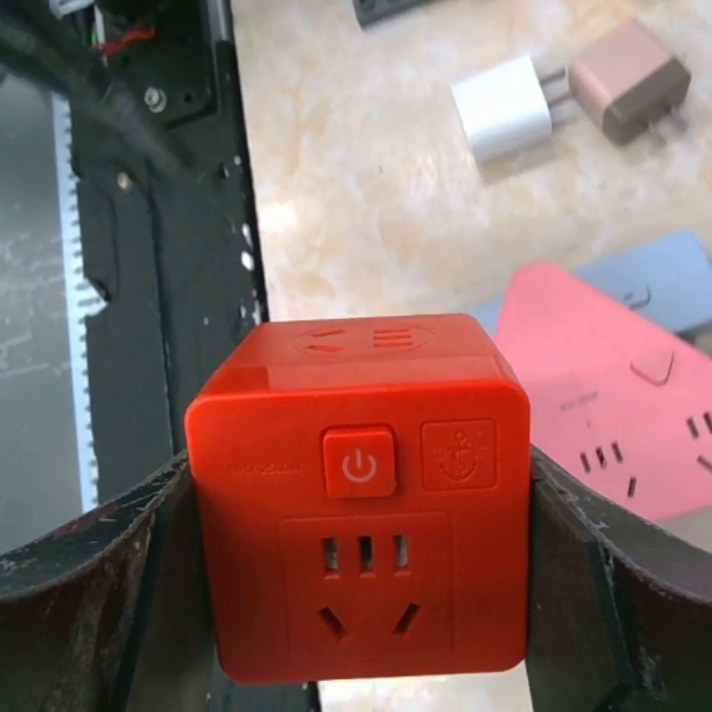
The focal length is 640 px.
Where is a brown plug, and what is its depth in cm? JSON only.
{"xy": [628, 77], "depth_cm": 30.5}
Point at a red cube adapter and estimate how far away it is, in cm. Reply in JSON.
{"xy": [356, 419], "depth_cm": 10.7}
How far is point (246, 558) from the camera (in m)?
0.11
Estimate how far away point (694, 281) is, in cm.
28.5
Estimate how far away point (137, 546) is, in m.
0.09
